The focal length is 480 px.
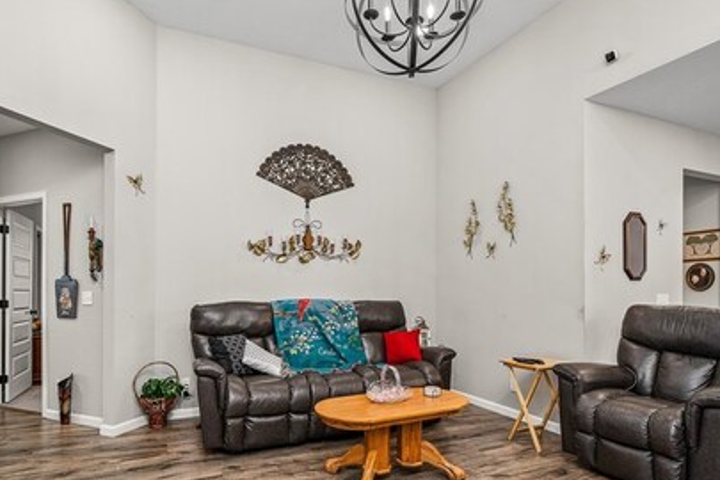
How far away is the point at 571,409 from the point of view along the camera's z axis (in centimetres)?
304

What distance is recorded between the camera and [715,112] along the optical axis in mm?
3991

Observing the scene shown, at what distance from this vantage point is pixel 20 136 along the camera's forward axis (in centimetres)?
493

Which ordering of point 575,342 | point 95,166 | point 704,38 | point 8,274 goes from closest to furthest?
point 704,38, point 575,342, point 95,166, point 8,274

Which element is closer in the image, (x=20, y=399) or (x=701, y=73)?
(x=701, y=73)

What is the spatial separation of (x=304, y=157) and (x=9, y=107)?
2336mm

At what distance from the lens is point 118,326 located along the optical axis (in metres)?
3.98

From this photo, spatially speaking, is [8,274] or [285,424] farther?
[8,274]

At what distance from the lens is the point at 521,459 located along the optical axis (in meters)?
3.10

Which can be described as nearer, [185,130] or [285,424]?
[285,424]

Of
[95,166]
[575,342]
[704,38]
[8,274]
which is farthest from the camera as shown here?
[8,274]

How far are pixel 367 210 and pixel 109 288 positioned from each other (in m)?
2.49

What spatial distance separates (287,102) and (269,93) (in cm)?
18

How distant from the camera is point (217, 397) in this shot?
3339 mm

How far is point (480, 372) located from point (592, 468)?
1.81 m

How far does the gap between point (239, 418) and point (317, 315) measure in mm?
1212

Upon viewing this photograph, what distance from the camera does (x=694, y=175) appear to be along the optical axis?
14.5ft

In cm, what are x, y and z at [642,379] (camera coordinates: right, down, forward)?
(195, 96, 311)

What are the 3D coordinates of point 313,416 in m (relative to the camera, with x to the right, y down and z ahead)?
(-0.33, 1.31, 3.48)

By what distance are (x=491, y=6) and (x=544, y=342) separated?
281 centimetres

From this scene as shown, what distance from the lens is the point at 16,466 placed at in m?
3.19

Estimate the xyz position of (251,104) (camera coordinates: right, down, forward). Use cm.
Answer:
(-101, -126, 482)

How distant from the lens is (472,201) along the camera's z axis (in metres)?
4.95
